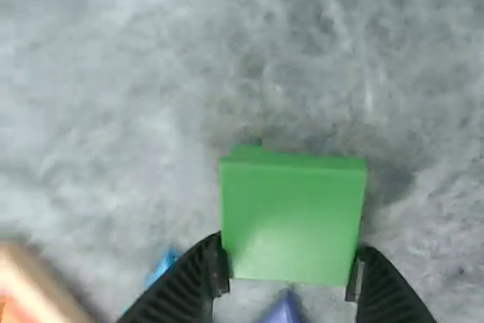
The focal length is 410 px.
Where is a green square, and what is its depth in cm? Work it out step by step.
Position in the image: (291, 217)
Edges: (221, 210), (360, 221)
Size in the image = sqrt((360 - 221)^2 + (221 - 210)^2) = 139 px
Actual size ≈ 3.8 cm
Distance from the camera = focal length * actual size / size in the image = 410 * 3.8 / 139 = 11.2 cm
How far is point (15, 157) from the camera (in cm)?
12.3
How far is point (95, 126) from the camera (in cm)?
11.7
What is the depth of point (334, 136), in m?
0.117
